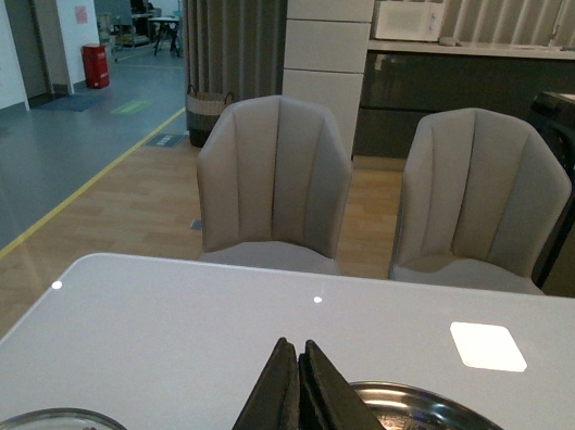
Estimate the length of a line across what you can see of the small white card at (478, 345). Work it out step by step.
Real span ≈ 9.2 cm
Edge pixels: (455, 344), (519, 349)
Apparent span = sqrt((519 - 455)^2 + (349 - 344)^2) = 64 px
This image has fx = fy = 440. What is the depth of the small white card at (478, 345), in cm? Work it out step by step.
Distance = focal length * real span / apparent span = 440 * 9.2 / 64 = 63.2 cm
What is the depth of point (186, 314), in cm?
69.9
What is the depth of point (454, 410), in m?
0.352
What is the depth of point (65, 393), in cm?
55.1
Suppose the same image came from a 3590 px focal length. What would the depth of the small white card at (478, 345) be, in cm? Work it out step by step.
Distance = focal length * real span / apparent span = 3590 * 9.2 / 64 = 516.1 cm
